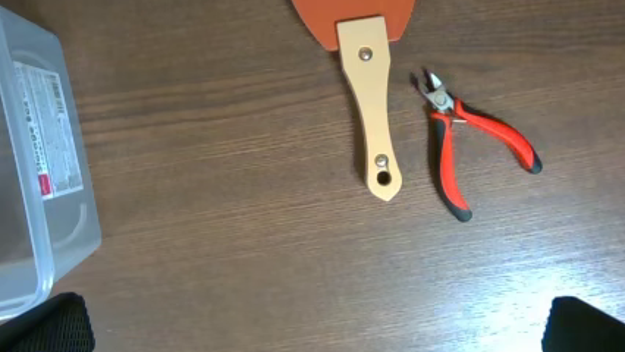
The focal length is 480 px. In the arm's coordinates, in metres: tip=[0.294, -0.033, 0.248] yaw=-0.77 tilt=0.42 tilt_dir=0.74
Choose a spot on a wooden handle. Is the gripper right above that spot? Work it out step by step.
Wooden handle: pixel (364, 56)
Where the gripper would land: (303, 185)
Error right in the picture ≈ 0.042 m
Error up in the picture ≈ 0.093 m
Picture right, in the arm's axes = (cos(yaw), sin(yaw)) = (cos(-0.77), sin(-0.77)) = (0.718, -0.696)
Picture up, in the arm's axes = (-sin(yaw), cos(yaw)) = (0.696, 0.718)
Move = error right · picture right + error up · picture up = 0.042 · (0.718, -0.696) + 0.093 · (0.696, 0.718) = (0.095, 0.038) m
Goal = tip + move = (0.294, -0.033) + (0.095, 0.038) = (0.389, 0.005) m
Length of the move = √(0.095² + 0.038²) = 0.102 m
Lined up (within 0.02 m)? 0.102 ≥ 0.02, so no
